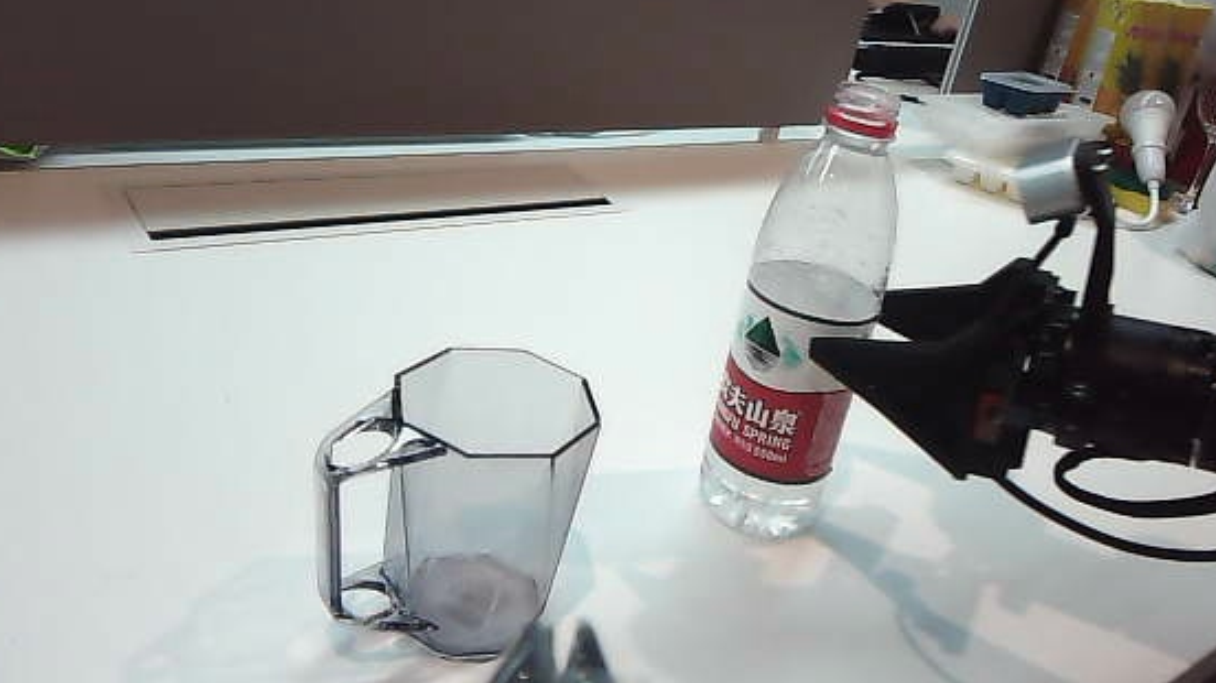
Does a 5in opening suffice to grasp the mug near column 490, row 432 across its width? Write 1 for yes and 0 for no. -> 1
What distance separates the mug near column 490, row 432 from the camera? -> 16.4in.
